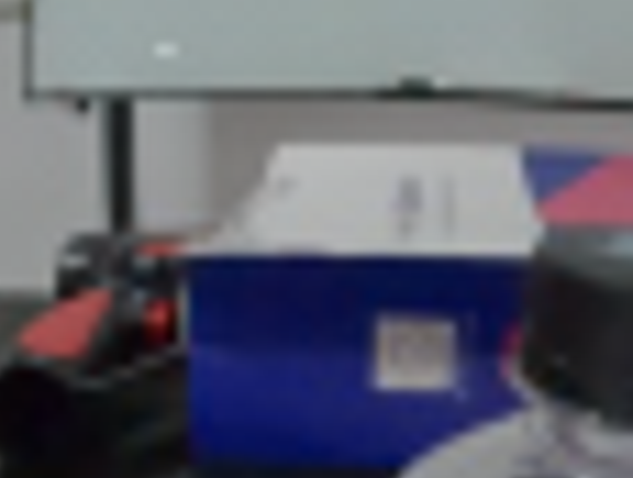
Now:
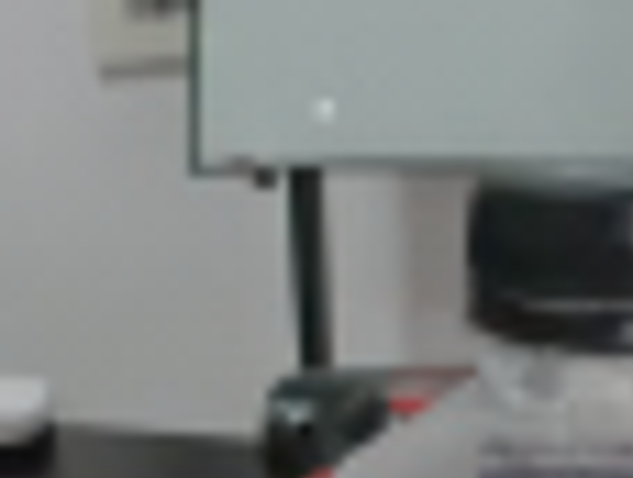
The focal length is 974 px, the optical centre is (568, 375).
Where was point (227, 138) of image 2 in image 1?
[58, 72]
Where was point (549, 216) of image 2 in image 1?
moved
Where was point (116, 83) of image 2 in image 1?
out of view
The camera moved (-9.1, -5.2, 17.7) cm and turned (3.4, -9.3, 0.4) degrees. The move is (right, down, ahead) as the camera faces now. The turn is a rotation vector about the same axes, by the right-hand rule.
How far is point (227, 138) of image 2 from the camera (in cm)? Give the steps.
Match in image 1: (58, 72)
Lens distortion: too large to triangulate
Depth ~ 76.5 cm
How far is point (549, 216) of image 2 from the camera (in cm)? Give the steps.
Match in image 1: it moved, so can't triangulate
Depth ~ 9.8 cm
